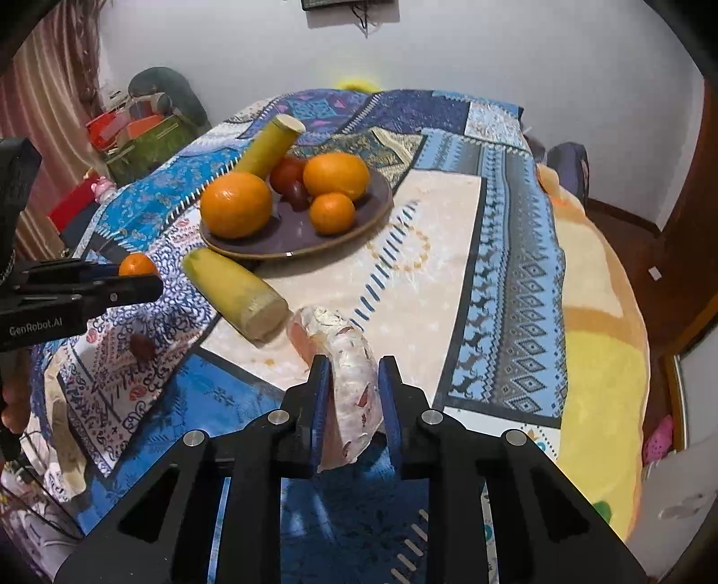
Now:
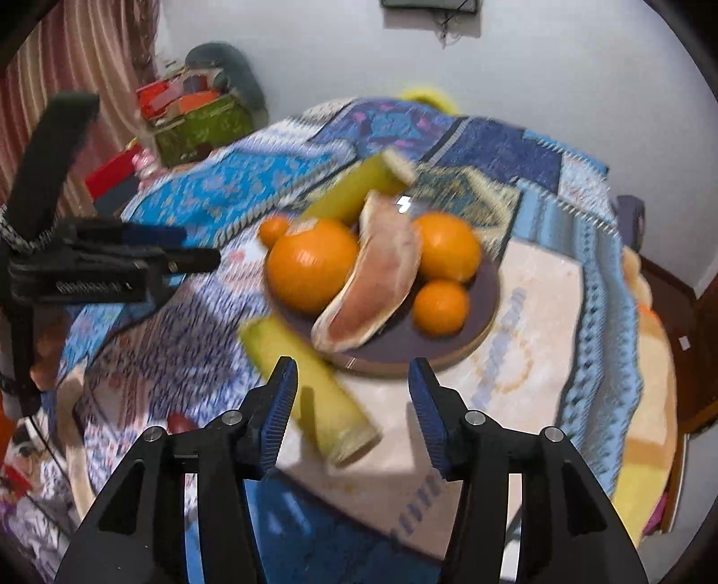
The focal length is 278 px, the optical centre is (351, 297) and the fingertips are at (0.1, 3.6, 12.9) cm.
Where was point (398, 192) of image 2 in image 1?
[294, 142]
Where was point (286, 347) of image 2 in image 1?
[215, 260]
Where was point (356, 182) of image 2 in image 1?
[261, 141]
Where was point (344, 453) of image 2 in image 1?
[262, 327]
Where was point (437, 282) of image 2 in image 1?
[328, 193]
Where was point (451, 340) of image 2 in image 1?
[345, 234]
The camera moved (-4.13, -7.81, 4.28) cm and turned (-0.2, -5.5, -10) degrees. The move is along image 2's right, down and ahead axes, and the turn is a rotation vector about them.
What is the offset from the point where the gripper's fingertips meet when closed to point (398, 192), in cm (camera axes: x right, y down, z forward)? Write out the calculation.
Same point in image 1: (294, 142)
Lens distortion: too large to triangulate
Depth by eye ≈ 18.9 cm
Right of the camera ≈ 3.4 cm
Down from the camera ≈ -7.6 cm
Offset = (right, down, depth) − fingertips = (3.4, -7.6, 18.9) − (0.1, 3.6, 12.9) = (3.3, -11.2, 6.0) cm
Between the fingers? no
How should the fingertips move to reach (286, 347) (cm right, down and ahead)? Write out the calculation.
Same point in image 1: (215, 260)
Lens distortion: too large to triangulate
Depth by eye ≈ 16.5 cm
Right of the camera = (x − centre x) × depth ÷ focal length = (286 − 351) × 16.5 ÷ 278 = -3.9 cm
Down from the camera = (y − centre y) × depth ÷ focal length = (347 − 297) × 16.5 ÷ 278 = 3.0 cm
Offset = (right, down, depth) − fingertips = (-3.9, 3.0, 16.5) − (0.1, 3.6, 12.9) = (-4.0, -0.6, 3.6) cm
Between the fingers? no
